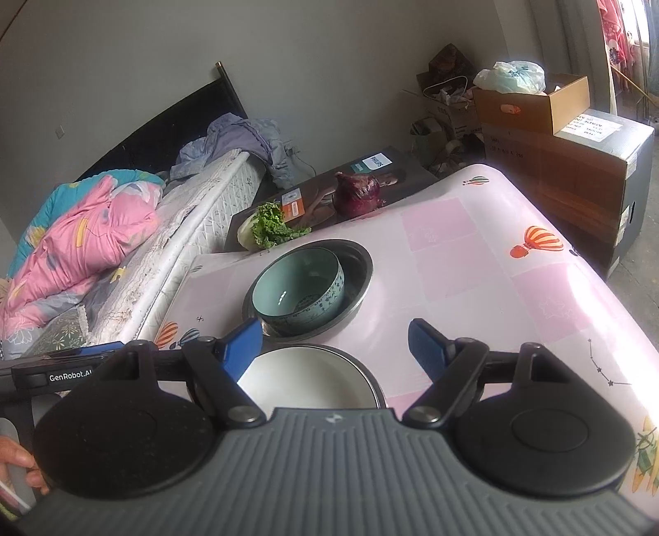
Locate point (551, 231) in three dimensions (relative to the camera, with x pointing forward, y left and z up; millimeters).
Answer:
(351, -305, 29)

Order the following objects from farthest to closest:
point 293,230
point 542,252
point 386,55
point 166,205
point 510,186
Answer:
1. point 386,55
2. point 166,205
3. point 293,230
4. point 510,186
5. point 542,252

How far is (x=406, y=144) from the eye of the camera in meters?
1.78

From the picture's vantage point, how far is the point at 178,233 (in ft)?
2.60

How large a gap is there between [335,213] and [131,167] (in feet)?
5.97

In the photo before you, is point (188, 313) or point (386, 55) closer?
point (188, 313)

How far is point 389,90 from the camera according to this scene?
1.60 meters

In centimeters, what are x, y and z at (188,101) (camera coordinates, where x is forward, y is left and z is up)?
(156.4, 87.9, 91.4)

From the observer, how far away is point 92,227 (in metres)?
0.69

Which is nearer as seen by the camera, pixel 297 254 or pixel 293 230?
pixel 297 254

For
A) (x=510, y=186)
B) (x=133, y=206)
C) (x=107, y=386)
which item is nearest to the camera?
(x=107, y=386)

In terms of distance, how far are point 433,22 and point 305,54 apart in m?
0.77

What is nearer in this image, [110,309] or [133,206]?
[110,309]

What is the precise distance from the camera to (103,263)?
710 millimetres

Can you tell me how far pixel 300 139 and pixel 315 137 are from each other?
8.9 cm

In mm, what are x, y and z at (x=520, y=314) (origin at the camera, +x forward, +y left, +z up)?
(263, -187, -63)

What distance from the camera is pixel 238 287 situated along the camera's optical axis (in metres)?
0.49

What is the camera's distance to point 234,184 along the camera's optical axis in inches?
49.90

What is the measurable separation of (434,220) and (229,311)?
0.34 metres

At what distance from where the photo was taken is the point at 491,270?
1.059 feet

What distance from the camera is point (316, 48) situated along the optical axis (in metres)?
1.46

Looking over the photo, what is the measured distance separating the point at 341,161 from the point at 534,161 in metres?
1.25

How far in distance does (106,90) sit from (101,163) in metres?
0.54
